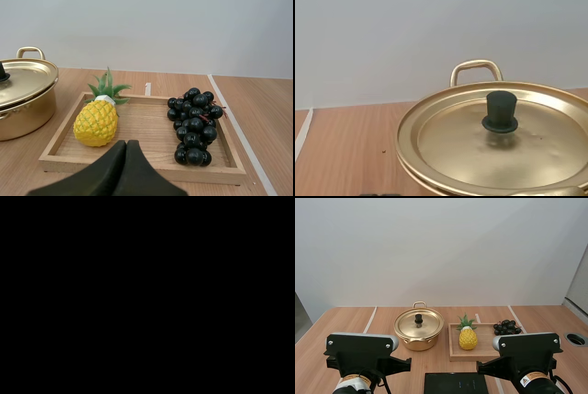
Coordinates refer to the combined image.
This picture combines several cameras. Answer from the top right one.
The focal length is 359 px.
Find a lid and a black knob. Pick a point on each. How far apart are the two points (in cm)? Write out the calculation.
Lid: at (509, 134), depth ≈ 26.9 cm
Black knob: at (499, 111), depth ≈ 26.8 cm
Gap in the image plane ≈ 1.9 cm
Depth gap = 26.9 - 26.8 = 0.1 cm
Distance = √(gap in the image plane² + depth gap²) = √(1.9² + 0.1²) = 1.9 cm
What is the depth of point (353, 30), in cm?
44.9
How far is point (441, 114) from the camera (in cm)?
32.2
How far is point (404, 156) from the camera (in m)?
0.26
